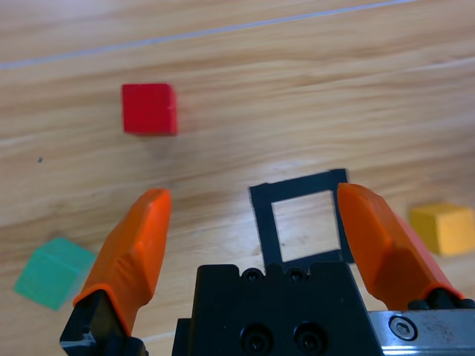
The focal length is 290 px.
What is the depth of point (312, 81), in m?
0.28
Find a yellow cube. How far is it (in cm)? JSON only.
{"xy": [444, 226], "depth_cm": 26.6}
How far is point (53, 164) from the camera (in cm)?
26.7
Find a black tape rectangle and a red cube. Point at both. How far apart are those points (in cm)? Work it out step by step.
Black tape rectangle: pixel (260, 223), depth ≈ 28.7 cm
Red cube: pixel (149, 108), depth ≈ 22.7 cm
Difference across the image ≈ 13.5 cm
Depth difference = 28.7 − 22.7 = 6.0 cm
Straight-line distance = √(difference across the image² + depth difference²) = √(13.5² + 6.0²) = 14.8 cm
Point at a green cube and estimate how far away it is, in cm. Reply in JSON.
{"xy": [52, 271], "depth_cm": 23.7}
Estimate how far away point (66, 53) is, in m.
0.26
